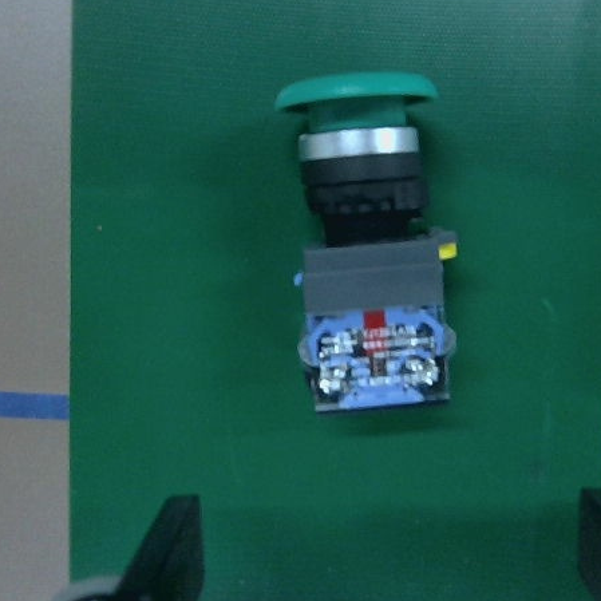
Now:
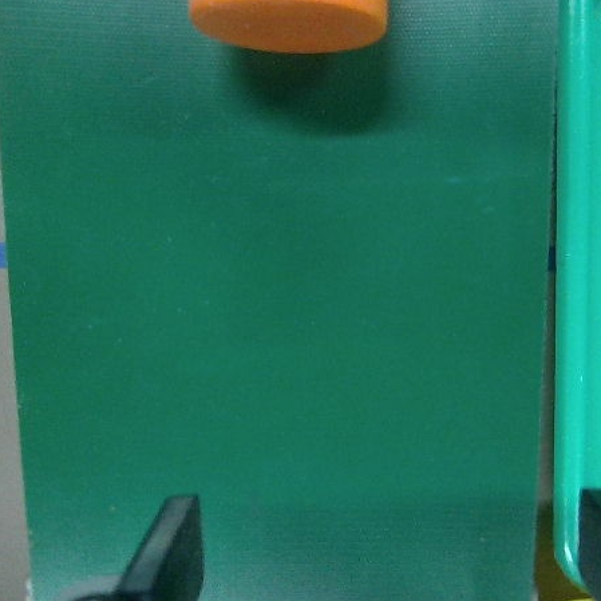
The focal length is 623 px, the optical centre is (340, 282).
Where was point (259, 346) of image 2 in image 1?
[318, 554]
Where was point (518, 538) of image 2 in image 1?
out of view
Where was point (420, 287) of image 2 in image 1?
[482, 503]
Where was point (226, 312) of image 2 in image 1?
[288, 520]
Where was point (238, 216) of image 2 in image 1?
[305, 427]
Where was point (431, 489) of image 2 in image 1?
out of view
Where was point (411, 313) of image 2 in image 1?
[471, 528]
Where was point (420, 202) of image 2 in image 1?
[485, 422]
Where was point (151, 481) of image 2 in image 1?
out of view
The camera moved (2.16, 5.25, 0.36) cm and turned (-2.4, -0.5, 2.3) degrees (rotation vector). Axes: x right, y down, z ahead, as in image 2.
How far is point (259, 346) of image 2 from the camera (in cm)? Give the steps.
In image 1: (318, 554)
Lens distortion: small
Corrected for the turn = (318, 554) rotated by (2.4, 0.5, -2.3) degrees = (334, 524)
Disparity in y = 524 − 346 = 178 px
Pixels from centre = 524 − 282 = 242 px
Depth = (focal length × move down − pixels from centre × move ahead) / disparity = (623 × 5.25 − 242 × 0.36) / 178 = (3270.75 − 87.12) / 178 = 3183.63 / 178 = 17.9 cm
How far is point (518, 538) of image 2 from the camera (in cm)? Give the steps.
In image 1: out of view, so can't triangulate
Depth by eye ≈ 18.6 cm
